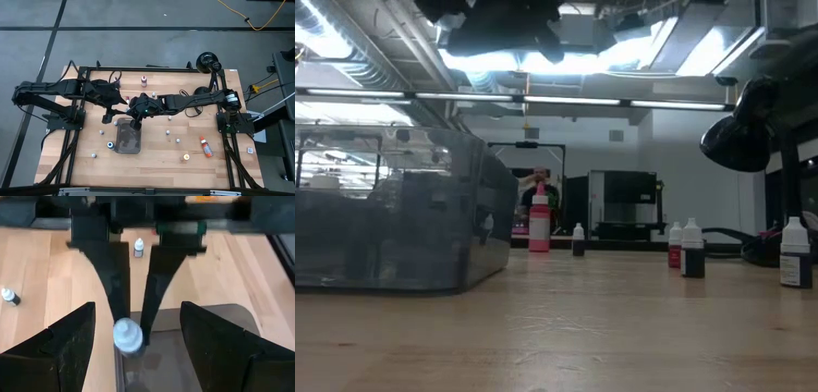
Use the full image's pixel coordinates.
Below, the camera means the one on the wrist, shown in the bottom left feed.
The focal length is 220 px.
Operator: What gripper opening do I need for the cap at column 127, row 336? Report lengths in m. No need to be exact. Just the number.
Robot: 0.02
